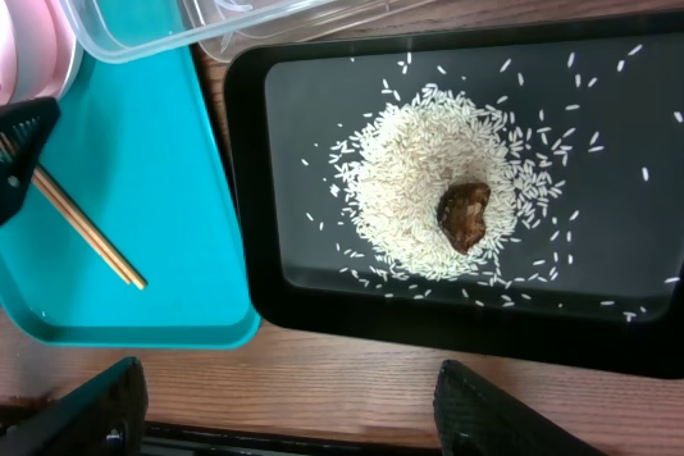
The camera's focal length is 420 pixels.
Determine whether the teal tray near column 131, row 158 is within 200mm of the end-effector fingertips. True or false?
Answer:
false
